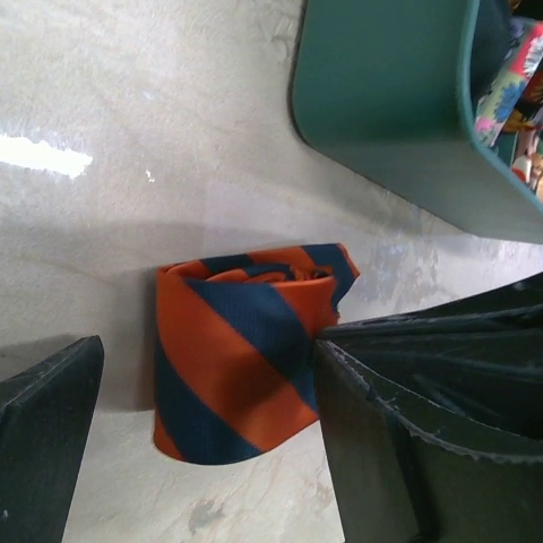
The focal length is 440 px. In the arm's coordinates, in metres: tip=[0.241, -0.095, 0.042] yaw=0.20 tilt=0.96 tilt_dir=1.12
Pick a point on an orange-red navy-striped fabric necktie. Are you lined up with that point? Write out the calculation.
Orange-red navy-striped fabric necktie: pixel (241, 317)
Spot straight below the gripper: (205, 347)
Error right in the picture ≈ 0.006 m
Error up in the picture ≈ 0.011 m
Picture right, in the arm's axes = (cos(yaw), sin(yaw)) = (cos(0.20), sin(0.20)) = (0.980, 0.199)
Picture up, in the arm's axes = (-sin(yaw), cos(yaw)) = (-0.199, 0.980)
Move = error right × picture right + error up × picture up = 0.006 × (0.980, 0.199) + 0.011 × (-0.199, 0.980) = (0.004, 0.012) m
Target = tip + move = (0.241, -0.095) + (0.004, 0.012) = (0.245, -0.083) m
Length of the move = √(0.004² + 0.012²) = 0.013 m
Lined up (within 0.02 m)? 0.013 < 0.02, so yes
